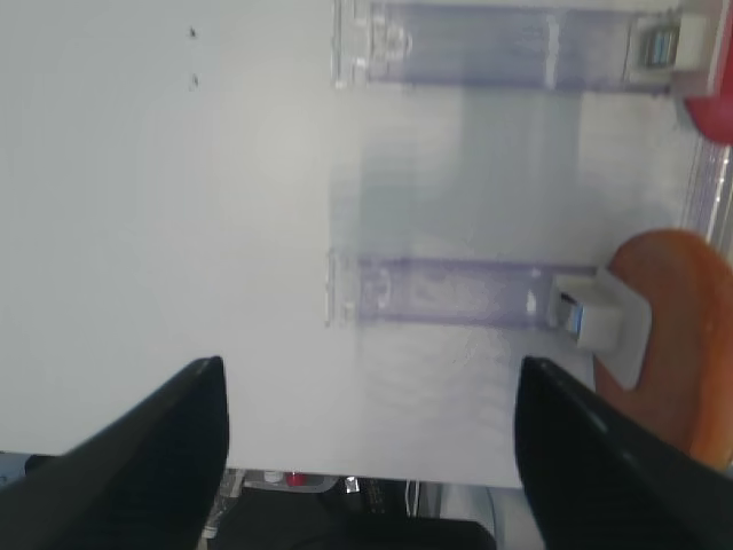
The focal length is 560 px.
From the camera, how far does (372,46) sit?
0.832ft

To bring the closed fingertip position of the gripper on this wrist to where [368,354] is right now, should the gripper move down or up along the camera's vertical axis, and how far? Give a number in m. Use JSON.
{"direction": "down", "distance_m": 0.027}

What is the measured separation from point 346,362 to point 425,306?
0.05 metres

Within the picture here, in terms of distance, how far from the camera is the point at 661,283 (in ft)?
0.68

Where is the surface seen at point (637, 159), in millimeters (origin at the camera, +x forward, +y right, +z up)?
(260, 124, 41)

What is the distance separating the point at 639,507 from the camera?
7.0 cm

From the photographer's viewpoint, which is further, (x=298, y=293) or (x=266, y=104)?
(x=298, y=293)

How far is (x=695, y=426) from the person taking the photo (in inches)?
7.21

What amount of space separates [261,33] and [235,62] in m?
0.02

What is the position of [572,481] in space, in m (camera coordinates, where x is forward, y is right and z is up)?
(0.092, 0.033, -0.038)

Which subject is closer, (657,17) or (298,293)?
(657,17)

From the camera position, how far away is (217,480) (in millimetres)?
112

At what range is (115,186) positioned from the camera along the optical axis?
277 millimetres

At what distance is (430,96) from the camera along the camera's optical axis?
25.8cm

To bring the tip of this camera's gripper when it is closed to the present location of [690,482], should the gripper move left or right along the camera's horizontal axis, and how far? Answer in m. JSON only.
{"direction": "right", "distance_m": 0.040}

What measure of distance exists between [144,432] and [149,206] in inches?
8.37

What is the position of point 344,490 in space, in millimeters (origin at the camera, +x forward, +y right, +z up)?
(327, -14, -140)

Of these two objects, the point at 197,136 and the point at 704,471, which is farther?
the point at 197,136

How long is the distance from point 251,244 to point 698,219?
21.3 centimetres

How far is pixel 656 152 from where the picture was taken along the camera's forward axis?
258mm

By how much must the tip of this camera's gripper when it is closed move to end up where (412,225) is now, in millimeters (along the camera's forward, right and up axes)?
(153, 21, 40)

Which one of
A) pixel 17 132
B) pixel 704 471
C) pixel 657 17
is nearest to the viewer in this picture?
pixel 704 471

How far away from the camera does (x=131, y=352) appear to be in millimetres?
300

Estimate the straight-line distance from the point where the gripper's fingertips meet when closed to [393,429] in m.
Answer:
0.19

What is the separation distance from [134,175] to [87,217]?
3.3 centimetres

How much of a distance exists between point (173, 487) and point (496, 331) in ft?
0.71

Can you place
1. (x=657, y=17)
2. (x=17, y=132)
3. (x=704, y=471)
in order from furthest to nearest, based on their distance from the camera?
(x=17, y=132)
(x=657, y=17)
(x=704, y=471)
